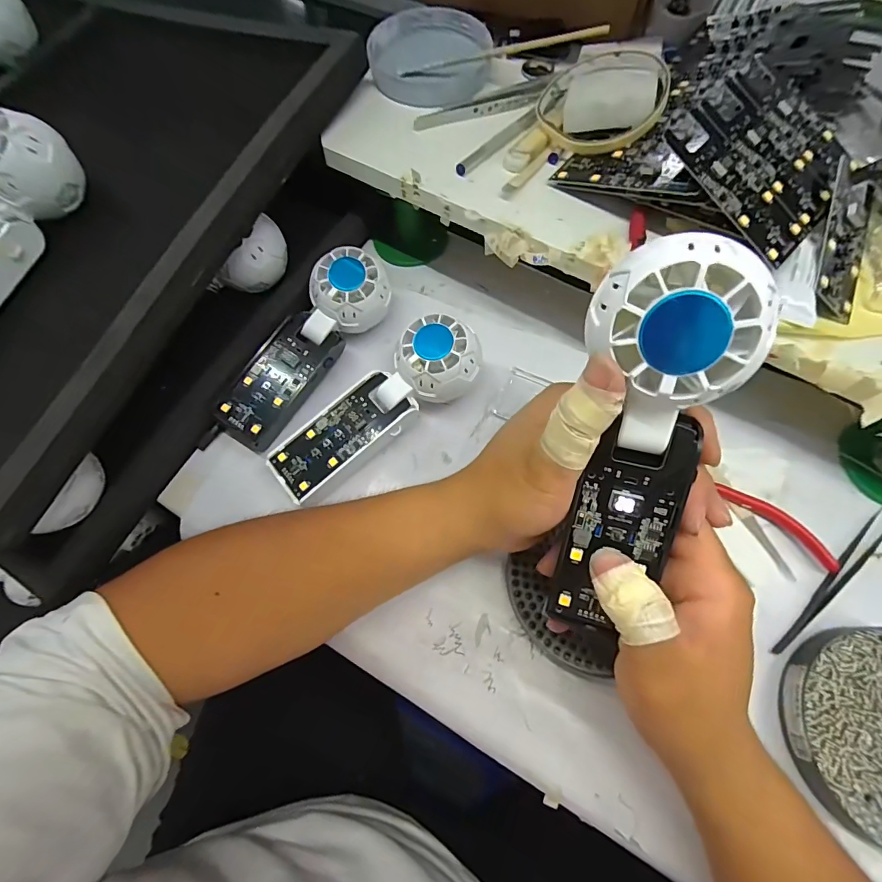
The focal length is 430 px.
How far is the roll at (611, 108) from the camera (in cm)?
30.7
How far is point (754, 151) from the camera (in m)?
0.26
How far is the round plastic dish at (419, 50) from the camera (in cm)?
36.1
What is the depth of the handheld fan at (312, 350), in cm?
34.1
